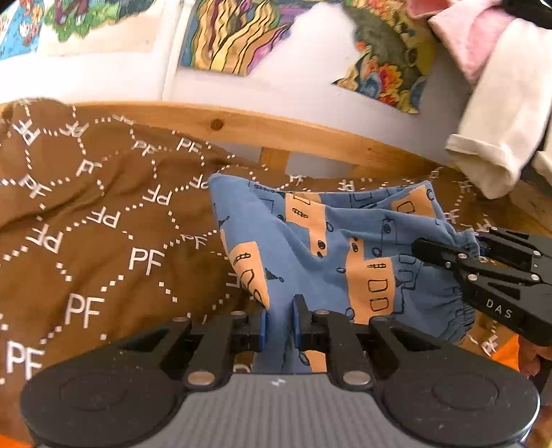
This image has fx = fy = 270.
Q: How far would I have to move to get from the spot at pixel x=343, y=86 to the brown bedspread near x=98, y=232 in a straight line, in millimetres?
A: 488
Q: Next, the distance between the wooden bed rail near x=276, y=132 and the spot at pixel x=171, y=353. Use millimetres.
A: 403
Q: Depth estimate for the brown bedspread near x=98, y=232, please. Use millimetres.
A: 205
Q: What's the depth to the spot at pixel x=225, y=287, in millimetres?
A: 250
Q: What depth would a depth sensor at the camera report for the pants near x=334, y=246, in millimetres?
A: 212
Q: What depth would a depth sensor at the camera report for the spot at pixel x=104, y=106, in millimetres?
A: 317
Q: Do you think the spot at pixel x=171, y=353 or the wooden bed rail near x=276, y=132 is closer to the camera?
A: spot at pixel x=171, y=353
